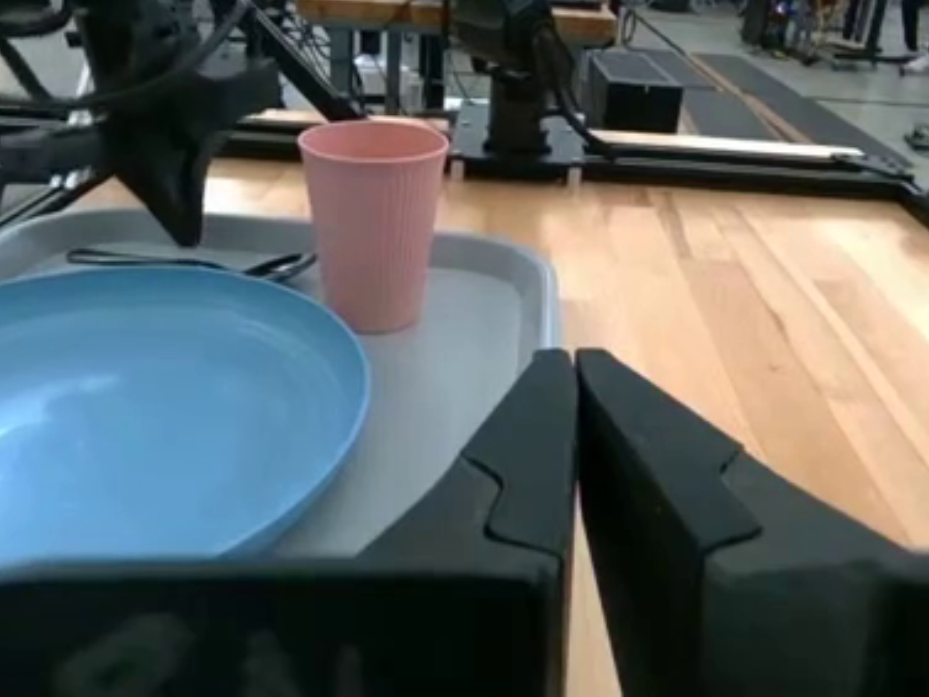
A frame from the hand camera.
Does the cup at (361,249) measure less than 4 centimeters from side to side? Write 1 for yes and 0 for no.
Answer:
0
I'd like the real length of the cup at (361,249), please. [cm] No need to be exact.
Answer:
12 centimeters.
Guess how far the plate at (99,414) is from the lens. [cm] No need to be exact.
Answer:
36 centimeters.
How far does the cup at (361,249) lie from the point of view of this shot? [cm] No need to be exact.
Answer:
43 centimeters.
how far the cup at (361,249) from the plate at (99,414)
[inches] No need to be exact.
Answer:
6 inches.
